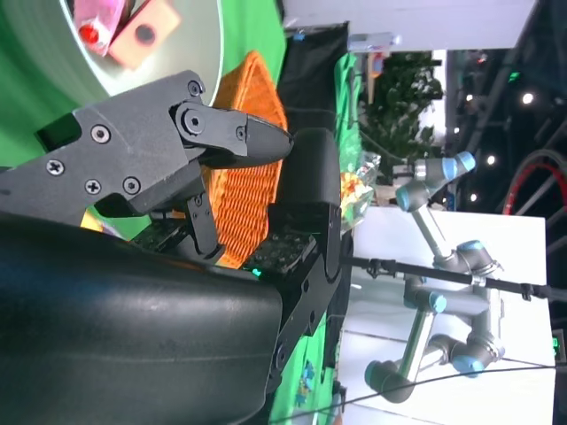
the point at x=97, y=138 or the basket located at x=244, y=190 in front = The point at x=97, y=138
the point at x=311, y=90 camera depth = 112 cm
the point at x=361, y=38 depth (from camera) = 121 cm
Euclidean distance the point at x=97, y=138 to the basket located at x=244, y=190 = 47 cm
